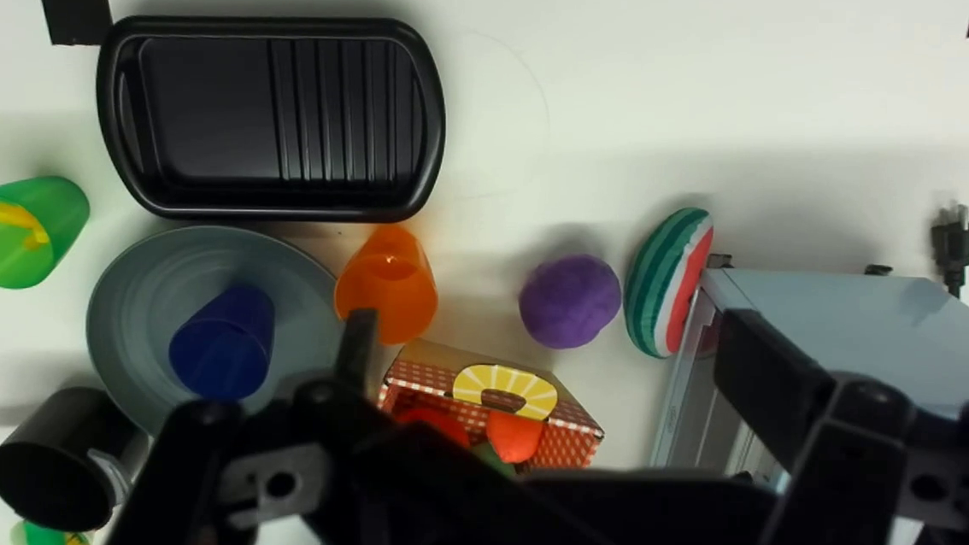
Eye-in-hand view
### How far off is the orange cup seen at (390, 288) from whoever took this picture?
526 millimetres.

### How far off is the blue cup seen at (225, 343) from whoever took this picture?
476 millimetres.

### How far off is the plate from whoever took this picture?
557 millimetres.

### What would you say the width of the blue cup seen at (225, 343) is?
95 millimetres.

